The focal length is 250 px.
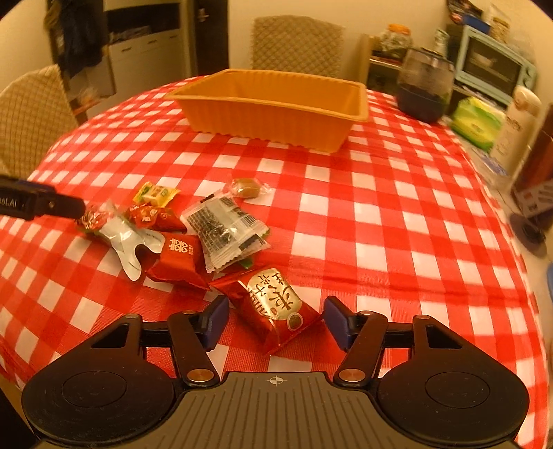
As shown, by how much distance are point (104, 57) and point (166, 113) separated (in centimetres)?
206.5

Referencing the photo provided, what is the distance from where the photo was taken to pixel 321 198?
10.15 inches

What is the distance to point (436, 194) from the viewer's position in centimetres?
27.4

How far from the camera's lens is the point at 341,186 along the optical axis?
27.3cm

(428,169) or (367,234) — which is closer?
(367,234)

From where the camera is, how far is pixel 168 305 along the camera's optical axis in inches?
6.80

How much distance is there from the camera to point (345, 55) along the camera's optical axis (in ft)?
3.523

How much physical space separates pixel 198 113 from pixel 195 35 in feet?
10.430

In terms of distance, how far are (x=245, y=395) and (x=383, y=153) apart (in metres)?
0.356

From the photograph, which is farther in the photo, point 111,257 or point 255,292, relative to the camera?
point 111,257

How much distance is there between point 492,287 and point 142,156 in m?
0.447

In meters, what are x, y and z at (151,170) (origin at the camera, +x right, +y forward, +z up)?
(-0.154, 0.287, 0.085)

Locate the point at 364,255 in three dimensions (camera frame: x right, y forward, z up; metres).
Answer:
(0.075, 0.210, -0.014)

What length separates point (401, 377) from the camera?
5.3cm

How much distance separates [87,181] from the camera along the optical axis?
0.907 feet

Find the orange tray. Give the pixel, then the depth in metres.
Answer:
(276, 114), 0.283 metres

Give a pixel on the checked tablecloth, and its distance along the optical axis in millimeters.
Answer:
[397, 214], 246 millimeters

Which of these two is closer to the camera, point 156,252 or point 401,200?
point 156,252

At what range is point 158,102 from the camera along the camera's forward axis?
46.8cm
